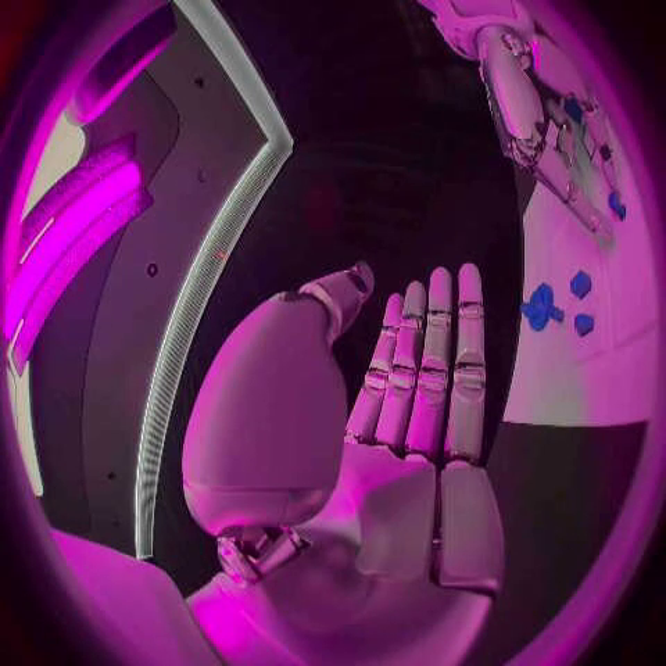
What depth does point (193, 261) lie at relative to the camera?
1263mm

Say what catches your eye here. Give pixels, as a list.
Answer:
- board (598, 376)

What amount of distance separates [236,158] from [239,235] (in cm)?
56.9

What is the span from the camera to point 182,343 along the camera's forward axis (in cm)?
130.3

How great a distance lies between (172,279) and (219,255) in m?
0.433

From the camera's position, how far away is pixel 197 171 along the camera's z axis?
108.2cm

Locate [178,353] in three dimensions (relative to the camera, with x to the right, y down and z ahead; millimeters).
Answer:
(-1346, 142, 1288)

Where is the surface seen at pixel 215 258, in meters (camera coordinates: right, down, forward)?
(-1.012, -0.497, 1.367)

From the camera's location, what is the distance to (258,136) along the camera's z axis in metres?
1.320

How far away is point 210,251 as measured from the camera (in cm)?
132.2

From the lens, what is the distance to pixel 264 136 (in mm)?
1352

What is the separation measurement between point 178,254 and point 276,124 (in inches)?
52.38

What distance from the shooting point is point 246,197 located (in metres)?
1.409

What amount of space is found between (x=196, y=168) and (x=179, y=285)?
78.6 cm

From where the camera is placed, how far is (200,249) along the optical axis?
1277mm
